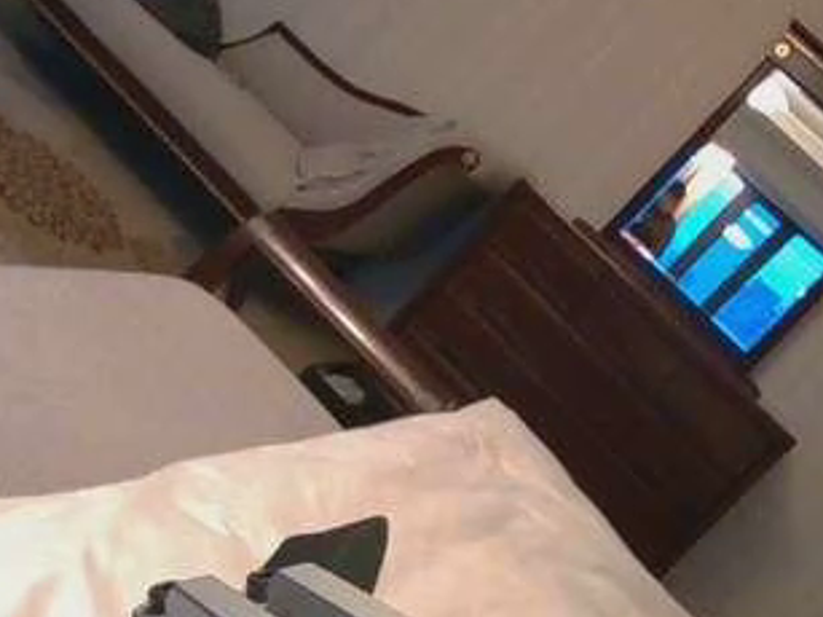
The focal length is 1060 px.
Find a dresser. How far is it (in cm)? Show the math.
Pixel: (542, 320)
Endpoints: (464, 249), (734, 498)
Apparent size = √((734 − 464)² + (498 − 249)²) = 367 px
Physical size ≈ 110.5 cm
Depth = focal length × physical size / apparent size = 1060 × 110.5 / 367 = 319.2 cm
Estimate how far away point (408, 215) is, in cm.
324.3
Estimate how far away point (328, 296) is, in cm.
181.5
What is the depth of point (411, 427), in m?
1.418
